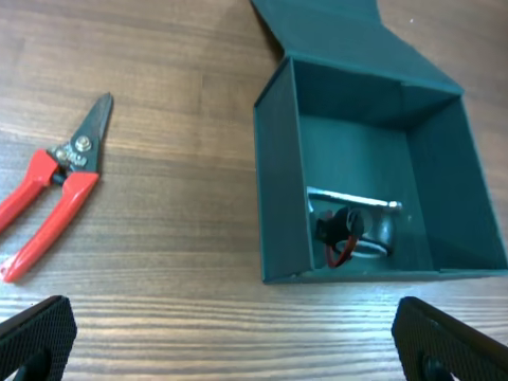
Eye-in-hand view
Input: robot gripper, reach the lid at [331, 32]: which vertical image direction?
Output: up
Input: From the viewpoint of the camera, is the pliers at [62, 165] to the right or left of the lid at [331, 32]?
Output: left
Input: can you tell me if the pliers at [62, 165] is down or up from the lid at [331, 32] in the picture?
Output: down
